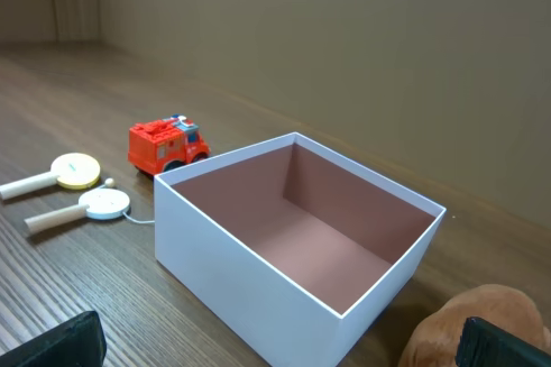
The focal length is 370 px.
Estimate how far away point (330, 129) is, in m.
0.696
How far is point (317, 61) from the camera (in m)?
0.662
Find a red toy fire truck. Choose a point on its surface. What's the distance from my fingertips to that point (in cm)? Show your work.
Where the fingertips would meet: at (287, 331), depth ≈ 9.5 cm
Red toy fire truck: at (168, 146), depth ≈ 42.4 cm
Forward = object depth − fingertip depth = 42.4 − 9.5 = 32.9 cm
Right of the fingertips ≈ -13.9 cm
Down from the fingertips ≈ -9.4 cm
Straight-line distance = √(forward² + right² + down²) = √(32.9² + (-13.9)² + (-9.4)²) = 36.9 cm
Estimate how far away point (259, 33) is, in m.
0.707
